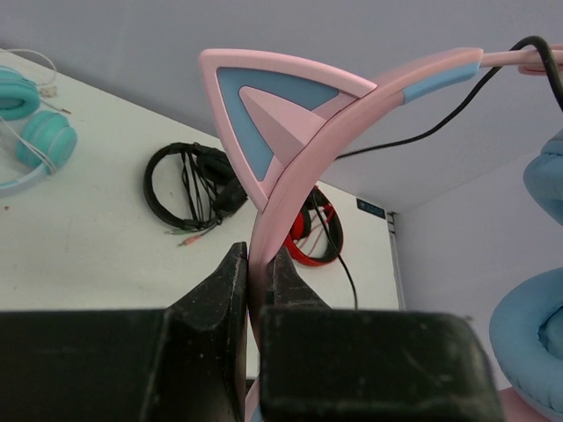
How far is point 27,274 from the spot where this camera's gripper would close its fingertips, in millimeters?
467

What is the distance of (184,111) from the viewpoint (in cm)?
69.4

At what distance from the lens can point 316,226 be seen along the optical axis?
0.796 metres

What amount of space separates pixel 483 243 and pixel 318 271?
0.388 m

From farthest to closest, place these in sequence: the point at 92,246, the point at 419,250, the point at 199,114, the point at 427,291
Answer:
the point at 419,250
the point at 427,291
the point at 199,114
the point at 92,246

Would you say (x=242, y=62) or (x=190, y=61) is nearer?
(x=242, y=62)

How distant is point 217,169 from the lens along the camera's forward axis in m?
0.639

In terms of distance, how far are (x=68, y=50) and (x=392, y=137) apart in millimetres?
633

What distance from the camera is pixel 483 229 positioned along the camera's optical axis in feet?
2.608

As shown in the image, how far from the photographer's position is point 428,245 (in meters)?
0.908

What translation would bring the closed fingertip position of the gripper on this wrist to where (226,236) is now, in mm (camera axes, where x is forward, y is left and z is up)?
(515, 87, -27)

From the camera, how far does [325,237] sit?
31.43 inches

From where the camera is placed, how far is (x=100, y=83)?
2.100ft

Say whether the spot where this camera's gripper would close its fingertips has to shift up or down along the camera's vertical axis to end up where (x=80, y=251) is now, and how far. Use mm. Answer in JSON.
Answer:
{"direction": "down", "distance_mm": 39}

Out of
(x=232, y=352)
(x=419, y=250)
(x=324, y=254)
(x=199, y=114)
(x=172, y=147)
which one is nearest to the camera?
(x=232, y=352)

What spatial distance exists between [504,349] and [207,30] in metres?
0.557

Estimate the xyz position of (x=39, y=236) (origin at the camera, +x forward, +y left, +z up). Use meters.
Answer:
(0.494, 0.341, -0.032)

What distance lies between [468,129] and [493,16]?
243 mm

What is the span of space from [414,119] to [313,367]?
73.5cm

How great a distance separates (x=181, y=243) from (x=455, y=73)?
1.842 ft

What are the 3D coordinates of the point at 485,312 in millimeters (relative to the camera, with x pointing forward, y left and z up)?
(741, -456, -213)

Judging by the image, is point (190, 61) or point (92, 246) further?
point (190, 61)

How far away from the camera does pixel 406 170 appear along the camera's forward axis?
2.734 feet

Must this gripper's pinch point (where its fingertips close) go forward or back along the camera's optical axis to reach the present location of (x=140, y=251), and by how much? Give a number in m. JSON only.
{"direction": "forward", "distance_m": 0.416}

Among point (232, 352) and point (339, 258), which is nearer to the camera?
point (232, 352)

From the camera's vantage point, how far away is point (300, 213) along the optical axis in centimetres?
67.2

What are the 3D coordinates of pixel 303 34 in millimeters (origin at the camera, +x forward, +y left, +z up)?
(537, -44, 281)
